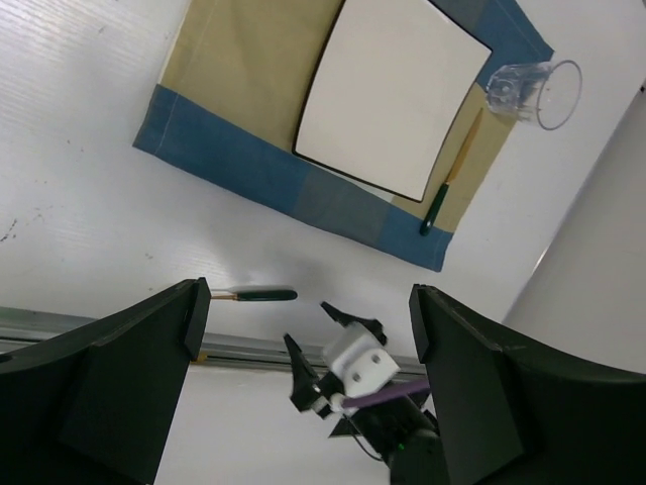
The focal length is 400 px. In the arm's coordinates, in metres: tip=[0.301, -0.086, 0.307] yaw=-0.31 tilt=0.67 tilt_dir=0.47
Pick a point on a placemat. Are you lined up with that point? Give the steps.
Placemat: pixel (220, 121)
Where the gripper would land if lowered vertically: (172, 152)
Gap right in the picture ≈ 0.051 m
Gap up in the picture ≈ 0.026 m
Picture right, in the arm's axes = (cos(yaw), sin(yaw)) = (cos(-0.31), sin(-0.31)) = (0.952, -0.305)
Picture up, in the arm's axes = (-sin(yaw), cos(yaw)) = (0.305, 0.952)
Move = gap right × picture right + gap up × picture up = 0.051 × (0.952, -0.305) + 0.026 × (0.305, 0.952) = (0.056, 0.009) m
Goal = tip + move = (0.301, -0.086) + (0.056, 0.009) = (0.357, -0.077) m
Length of the move = √(0.056² + 0.009²) = 0.057 m
Lined up (within 0.02 m)? 0.057 ≥ 0.02, so no
